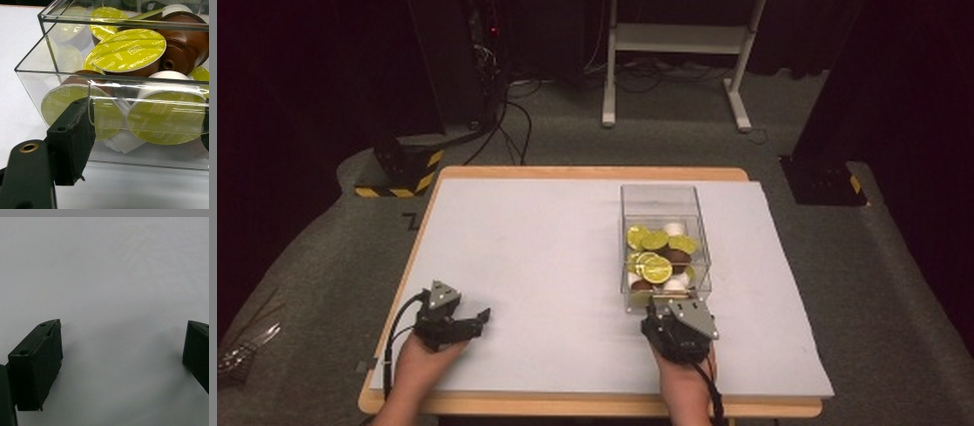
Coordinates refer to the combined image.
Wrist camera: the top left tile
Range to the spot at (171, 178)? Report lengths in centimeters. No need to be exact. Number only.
16

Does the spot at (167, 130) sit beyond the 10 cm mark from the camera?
nope

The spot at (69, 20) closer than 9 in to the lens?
yep

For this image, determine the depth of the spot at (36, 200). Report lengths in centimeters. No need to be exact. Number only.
5

